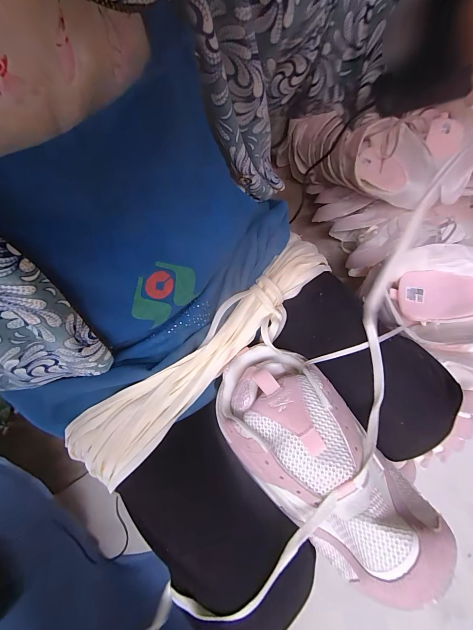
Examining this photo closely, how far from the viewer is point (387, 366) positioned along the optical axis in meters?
0.292

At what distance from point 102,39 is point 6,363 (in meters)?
0.231

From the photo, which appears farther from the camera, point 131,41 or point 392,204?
point 392,204

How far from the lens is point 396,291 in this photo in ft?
1.554

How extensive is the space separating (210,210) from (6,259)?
160 mm

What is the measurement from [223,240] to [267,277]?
7.0 centimetres

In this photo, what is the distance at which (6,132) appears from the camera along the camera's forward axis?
14.2 centimetres

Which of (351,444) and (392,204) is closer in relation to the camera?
(351,444)

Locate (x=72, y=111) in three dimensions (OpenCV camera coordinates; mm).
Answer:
(-87, -108, 159)

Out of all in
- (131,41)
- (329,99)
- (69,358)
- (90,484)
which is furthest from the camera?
(90,484)

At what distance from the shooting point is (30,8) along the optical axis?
12.4 cm

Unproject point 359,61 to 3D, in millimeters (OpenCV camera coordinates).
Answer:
(108, -224, 265)

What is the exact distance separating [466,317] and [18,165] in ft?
1.726

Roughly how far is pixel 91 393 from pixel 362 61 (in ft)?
1.311

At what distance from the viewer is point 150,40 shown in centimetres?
16.8

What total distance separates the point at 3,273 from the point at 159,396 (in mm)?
177

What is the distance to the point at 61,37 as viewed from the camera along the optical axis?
138 millimetres

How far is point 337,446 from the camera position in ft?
0.833

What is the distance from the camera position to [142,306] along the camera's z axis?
10.19 inches

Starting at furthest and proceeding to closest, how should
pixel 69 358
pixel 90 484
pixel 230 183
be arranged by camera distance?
pixel 90 484, pixel 230 183, pixel 69 358

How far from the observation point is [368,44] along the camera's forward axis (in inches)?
9.98

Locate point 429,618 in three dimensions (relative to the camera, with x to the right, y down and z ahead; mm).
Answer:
(359, 564, 557)

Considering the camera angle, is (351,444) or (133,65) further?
(351,444)
